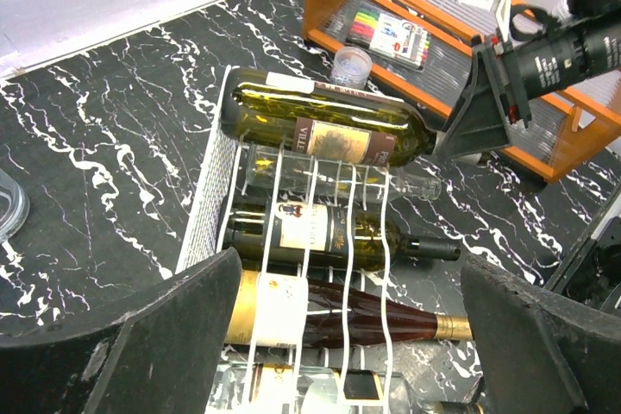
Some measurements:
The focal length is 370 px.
Query: Is it false that the wine rack at <203, 245> sits right of the photo's centre?
Result: Yes
Query: In a 1x2 grid whose cells are indexed by increasing x, which cell contains the wine rack at <203, 245>, column 1 or column 0?
Result: Column 0
